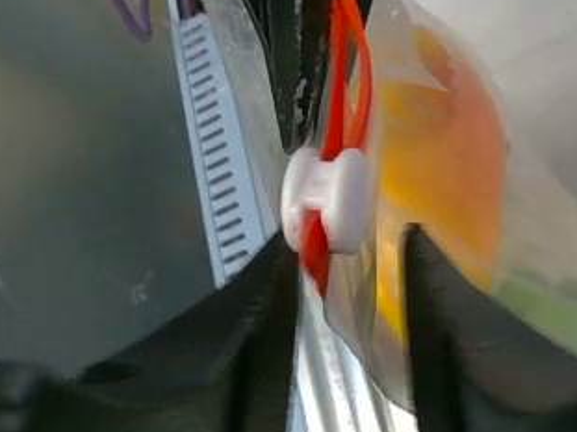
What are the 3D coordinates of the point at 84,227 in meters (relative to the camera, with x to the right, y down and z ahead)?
(-0.146, 0.007, 0.538)

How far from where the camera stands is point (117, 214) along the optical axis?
526 mm

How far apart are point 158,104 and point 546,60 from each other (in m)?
0.28

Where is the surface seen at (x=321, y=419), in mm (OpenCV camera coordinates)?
(19, 112, 405)

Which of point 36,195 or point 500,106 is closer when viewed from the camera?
point 500,106

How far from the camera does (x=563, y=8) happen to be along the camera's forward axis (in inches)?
15.87

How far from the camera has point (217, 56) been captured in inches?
20.21

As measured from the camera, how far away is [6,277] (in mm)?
560

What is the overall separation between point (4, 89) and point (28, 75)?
0.090 feet

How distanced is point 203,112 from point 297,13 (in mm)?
344

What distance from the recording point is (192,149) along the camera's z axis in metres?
0.51

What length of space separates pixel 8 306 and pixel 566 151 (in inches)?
15.93

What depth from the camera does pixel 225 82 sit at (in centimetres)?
50.7

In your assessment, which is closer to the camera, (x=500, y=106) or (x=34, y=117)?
(x=500, y=106)

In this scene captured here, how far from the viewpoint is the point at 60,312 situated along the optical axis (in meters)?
0.52

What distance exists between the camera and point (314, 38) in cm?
17.5

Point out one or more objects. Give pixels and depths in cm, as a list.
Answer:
- white slider (329,201): 14.5 cm
